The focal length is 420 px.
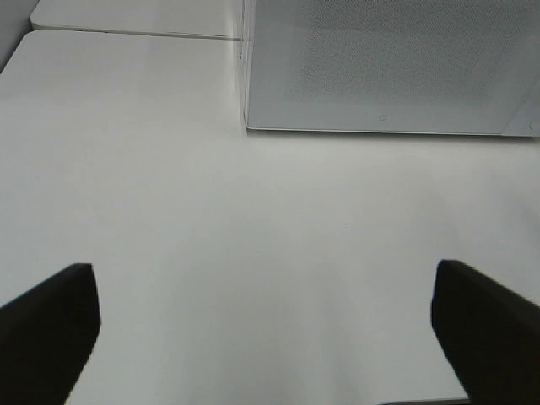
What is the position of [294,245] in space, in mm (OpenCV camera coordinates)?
(26, 63, 424)

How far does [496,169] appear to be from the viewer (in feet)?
1.71

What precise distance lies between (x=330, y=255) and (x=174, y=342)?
0.552ft

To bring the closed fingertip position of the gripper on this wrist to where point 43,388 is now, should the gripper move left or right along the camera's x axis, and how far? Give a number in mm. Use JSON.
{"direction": "left", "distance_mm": 50}

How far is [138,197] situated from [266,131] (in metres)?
0.18

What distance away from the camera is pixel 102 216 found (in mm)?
431

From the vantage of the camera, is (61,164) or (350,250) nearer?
(350,250)

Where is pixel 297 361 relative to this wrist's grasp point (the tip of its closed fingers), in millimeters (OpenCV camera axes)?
(24, 116, 227)

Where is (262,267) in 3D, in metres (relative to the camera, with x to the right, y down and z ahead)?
(-0.005, 0.081, 0.405)

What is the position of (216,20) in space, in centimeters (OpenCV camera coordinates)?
(-8.9, -28.1, 72.0)

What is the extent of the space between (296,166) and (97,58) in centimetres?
35.0

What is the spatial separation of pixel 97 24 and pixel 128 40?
0.07 m

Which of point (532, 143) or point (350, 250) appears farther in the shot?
point (532, 143)

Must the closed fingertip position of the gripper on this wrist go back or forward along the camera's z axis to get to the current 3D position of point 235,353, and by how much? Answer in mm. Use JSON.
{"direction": "forward", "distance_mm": 227}

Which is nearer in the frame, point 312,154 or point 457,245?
point 457,245

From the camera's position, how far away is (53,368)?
0.319 ft

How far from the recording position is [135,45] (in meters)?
0.65

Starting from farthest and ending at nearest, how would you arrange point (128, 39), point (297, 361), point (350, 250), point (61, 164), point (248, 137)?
point (128, 39), point (248, 137), point (61, 164), point (350, 250), point (297, 361)

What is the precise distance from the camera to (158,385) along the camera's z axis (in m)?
0.33

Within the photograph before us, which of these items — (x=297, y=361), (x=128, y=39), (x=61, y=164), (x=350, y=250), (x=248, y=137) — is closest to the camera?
(x=297, y=361)

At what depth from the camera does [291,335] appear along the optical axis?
36.2 centimetres

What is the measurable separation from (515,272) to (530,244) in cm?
4.6

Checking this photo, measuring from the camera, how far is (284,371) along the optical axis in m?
0.34

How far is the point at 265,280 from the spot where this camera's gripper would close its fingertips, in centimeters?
28.2

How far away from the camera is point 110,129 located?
519 mm

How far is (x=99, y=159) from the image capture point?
485mm
